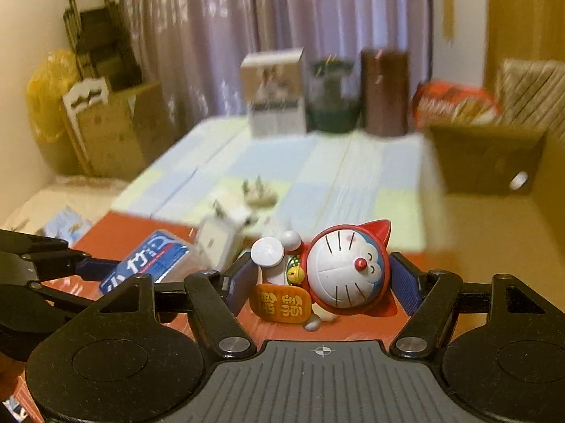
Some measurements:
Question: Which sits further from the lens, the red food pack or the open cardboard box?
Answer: red food pack

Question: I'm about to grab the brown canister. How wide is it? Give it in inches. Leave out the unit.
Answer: 4.2

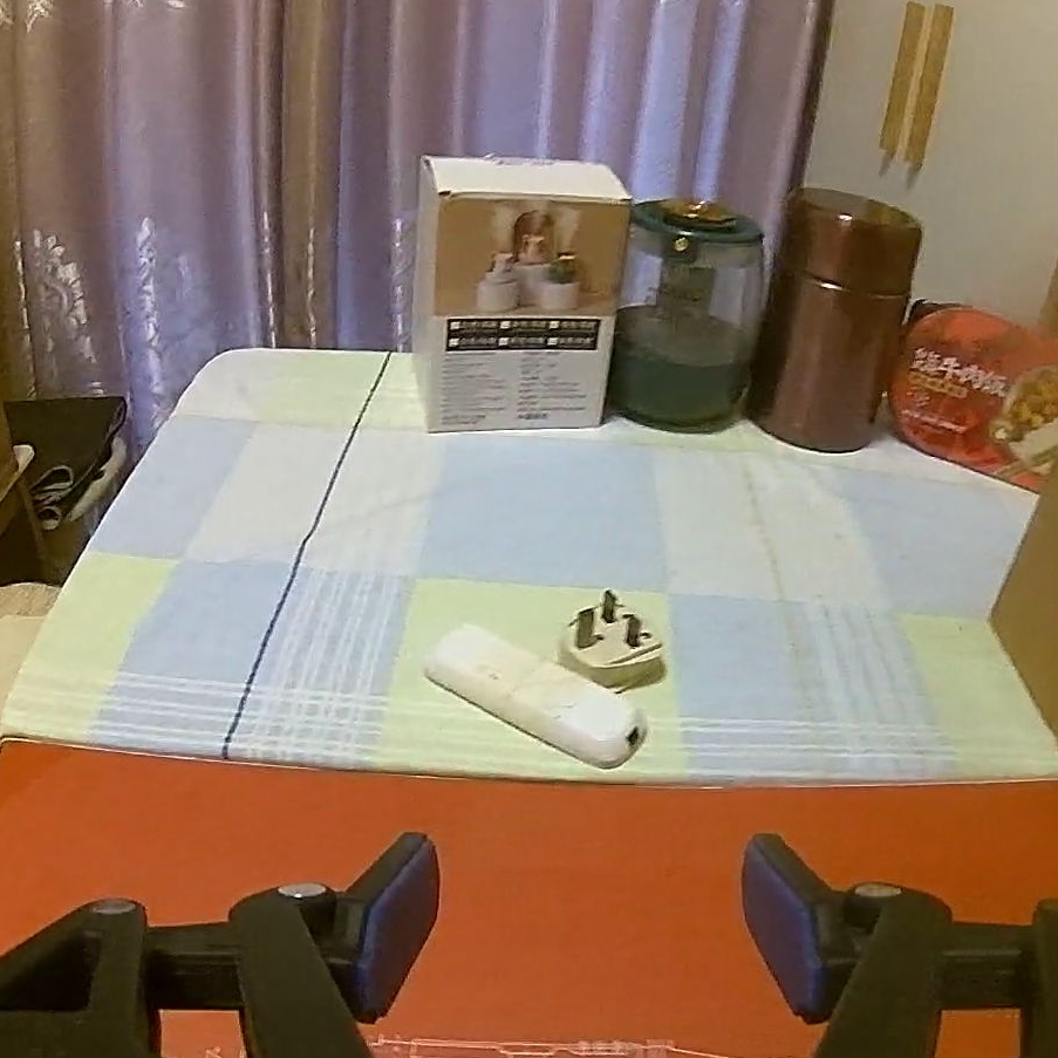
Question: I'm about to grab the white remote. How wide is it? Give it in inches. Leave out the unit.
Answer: 1.5

